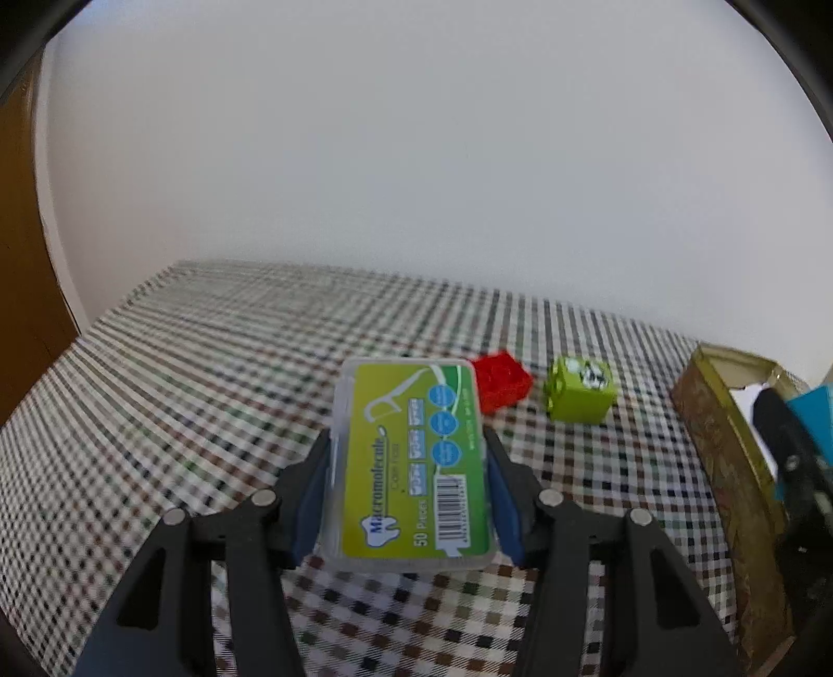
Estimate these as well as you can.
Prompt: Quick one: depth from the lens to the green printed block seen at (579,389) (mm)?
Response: 208 mm

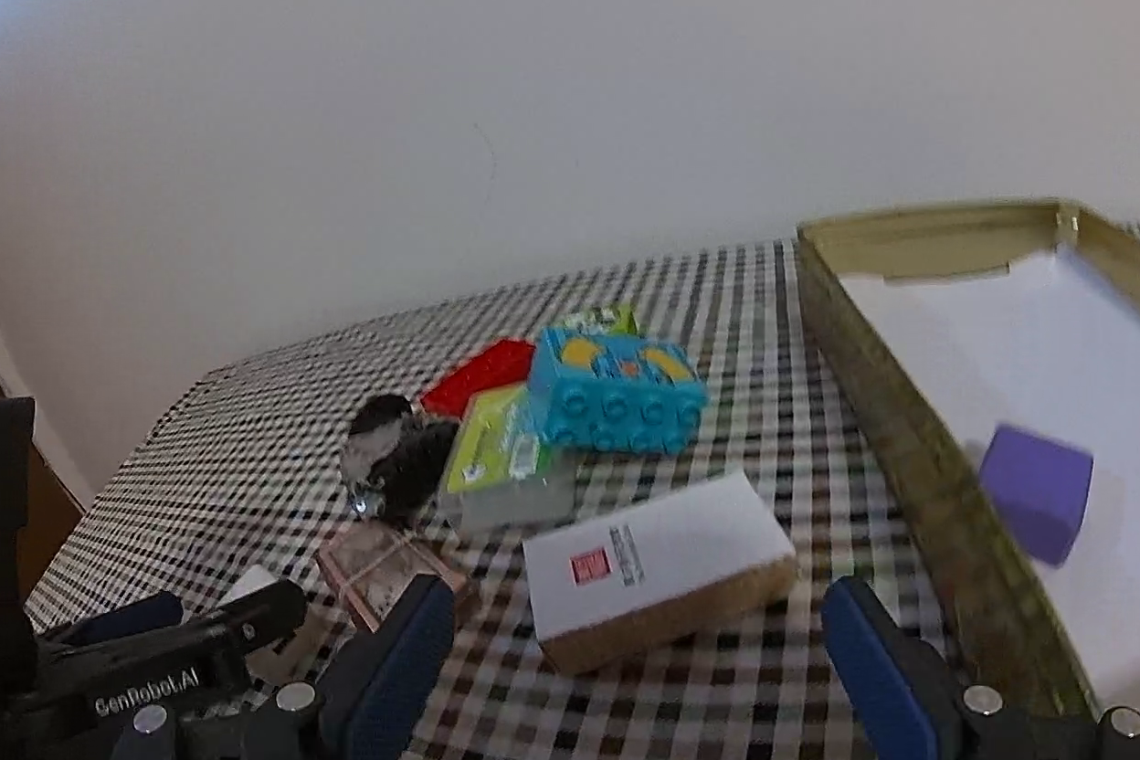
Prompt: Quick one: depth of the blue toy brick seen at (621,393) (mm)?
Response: 215 mm

